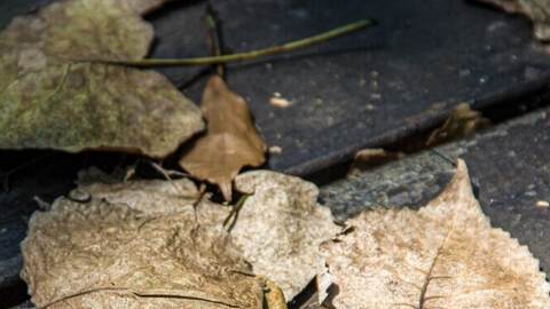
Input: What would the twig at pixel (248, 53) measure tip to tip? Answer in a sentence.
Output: The longest measurement of the twig at pixel (248, 53) is around 9.0 cm.
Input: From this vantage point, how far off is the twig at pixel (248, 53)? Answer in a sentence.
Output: In camera coordinates, the twig at pixel (248, 53) has a depth of 46.8 cm.
